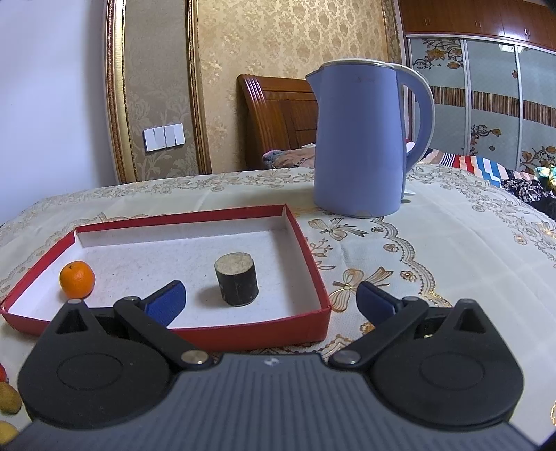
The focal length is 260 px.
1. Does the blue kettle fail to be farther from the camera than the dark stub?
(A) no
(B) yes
(A)
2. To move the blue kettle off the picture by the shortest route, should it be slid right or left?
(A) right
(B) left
(A)
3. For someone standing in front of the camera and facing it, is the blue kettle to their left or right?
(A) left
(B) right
(A)
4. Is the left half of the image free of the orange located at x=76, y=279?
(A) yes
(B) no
(B)
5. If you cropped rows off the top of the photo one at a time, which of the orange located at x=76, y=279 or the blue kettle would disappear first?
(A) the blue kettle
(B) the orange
(A)
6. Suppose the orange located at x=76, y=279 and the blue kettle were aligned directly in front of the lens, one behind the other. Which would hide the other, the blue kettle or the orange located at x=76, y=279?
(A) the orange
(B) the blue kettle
(A)
